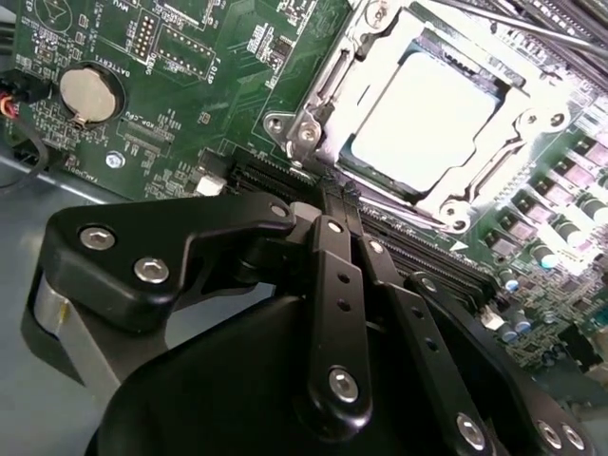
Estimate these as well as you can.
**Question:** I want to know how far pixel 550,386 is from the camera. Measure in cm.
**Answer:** 21.8 centimetres, roughly.

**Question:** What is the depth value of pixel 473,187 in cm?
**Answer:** Its depth is about 15.6 centimetres.

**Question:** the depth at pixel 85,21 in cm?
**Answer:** Approximately 13.0 centimetres.

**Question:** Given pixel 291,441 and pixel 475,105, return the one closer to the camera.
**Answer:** Should be pixel 291,441.

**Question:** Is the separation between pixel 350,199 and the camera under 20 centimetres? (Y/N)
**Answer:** Y.

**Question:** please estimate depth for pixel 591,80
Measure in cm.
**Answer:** Estimated at 13.5 centimetres.

